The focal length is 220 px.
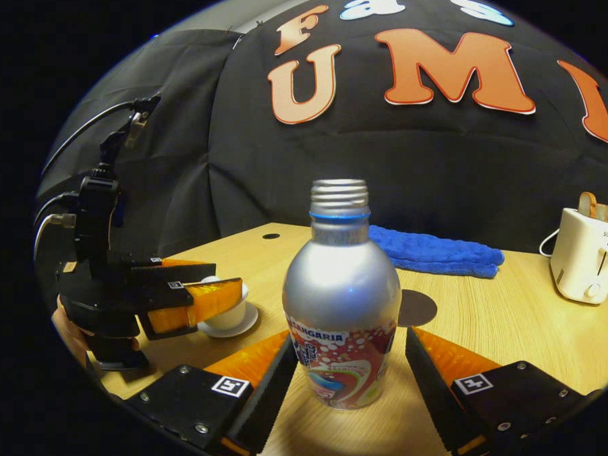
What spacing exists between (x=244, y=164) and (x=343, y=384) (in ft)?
2.540

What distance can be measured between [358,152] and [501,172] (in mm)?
338

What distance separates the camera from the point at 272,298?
0.310 meters

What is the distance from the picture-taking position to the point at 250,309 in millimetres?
269

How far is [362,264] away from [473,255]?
35.3 cm

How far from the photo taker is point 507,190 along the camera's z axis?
0.973 feet

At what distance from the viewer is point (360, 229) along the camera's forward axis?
9.2 centimetres

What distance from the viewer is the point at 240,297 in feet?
0.758

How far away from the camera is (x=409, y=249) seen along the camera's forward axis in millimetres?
369

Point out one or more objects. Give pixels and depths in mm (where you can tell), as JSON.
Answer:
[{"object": "table", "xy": [510, 328], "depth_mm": 148}, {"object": "water bottle", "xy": [342, 307]}]

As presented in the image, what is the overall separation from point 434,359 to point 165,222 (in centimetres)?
105.2

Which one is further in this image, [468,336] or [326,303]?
[468,336]

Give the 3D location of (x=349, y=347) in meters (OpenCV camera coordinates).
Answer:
(0.019, 0.065, 0.087)

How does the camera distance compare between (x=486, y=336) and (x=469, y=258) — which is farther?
(x=469, y=258)

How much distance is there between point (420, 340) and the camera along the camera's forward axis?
0.108 metres

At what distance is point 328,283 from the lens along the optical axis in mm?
88

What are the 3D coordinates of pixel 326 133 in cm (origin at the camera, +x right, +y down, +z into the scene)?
(4.7, -28.3, 52.7)

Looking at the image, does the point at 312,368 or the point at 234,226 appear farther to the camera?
the point at 234,226
